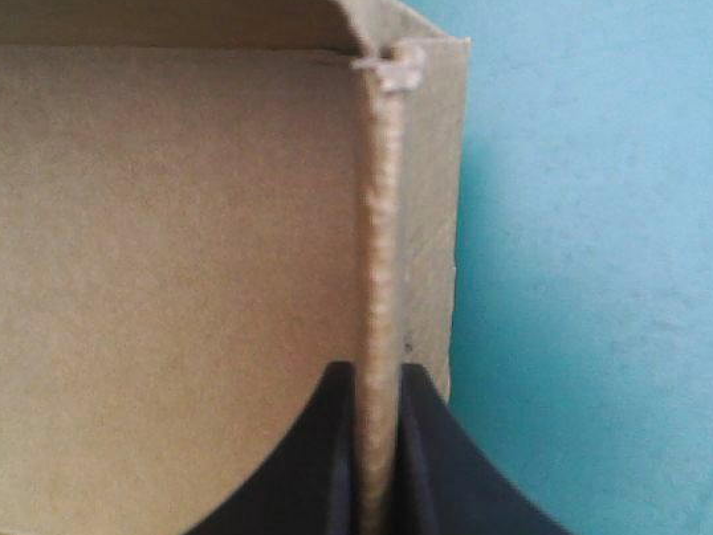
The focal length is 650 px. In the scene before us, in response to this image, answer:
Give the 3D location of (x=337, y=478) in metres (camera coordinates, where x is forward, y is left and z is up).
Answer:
(0.082, 0.002, -0.026)

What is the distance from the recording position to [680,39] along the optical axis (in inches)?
7.99

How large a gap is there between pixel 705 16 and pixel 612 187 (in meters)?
0.060

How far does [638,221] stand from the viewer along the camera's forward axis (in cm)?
20.5

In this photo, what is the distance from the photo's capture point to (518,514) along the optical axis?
7.5cm

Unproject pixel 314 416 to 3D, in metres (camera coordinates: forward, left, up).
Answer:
(0.098, 0.006, -0.022)

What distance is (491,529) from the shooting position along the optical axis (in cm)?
7.1

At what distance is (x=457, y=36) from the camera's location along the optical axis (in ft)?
0.718

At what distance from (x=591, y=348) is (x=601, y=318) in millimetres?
10

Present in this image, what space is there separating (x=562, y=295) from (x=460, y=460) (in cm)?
13.5

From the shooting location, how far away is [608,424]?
0.205 meters

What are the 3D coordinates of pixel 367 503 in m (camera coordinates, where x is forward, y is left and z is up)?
(0.098, -0.002, -0.035)

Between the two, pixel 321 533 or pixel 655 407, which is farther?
pixel 655 407

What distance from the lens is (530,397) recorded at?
21.1cm

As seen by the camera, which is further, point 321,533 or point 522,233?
point 522,233

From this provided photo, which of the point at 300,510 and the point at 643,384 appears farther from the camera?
the point at 643,384

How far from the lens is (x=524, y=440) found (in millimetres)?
211

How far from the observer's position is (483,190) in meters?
0.216

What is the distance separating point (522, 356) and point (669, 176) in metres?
0.073

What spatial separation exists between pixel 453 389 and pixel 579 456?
4.3 centimetres

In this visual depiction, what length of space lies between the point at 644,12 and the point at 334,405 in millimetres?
175
